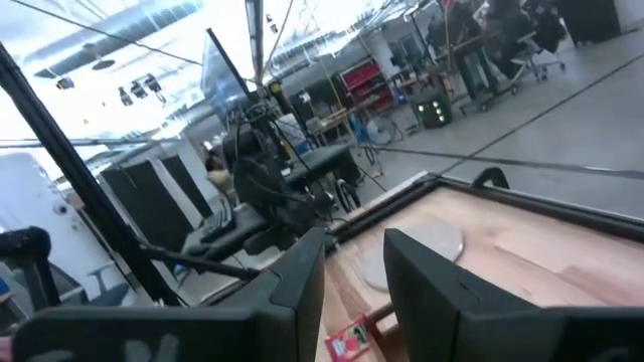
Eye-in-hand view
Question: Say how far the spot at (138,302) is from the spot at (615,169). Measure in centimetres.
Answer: Around 444.1 cm.

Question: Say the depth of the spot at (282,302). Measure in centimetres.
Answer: It's roughly 6.1 cm from the lens.

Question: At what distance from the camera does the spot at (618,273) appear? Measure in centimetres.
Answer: It's roughly 37.2 cm from the lens.

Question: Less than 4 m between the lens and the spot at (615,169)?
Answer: yes

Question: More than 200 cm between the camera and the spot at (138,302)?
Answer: yes

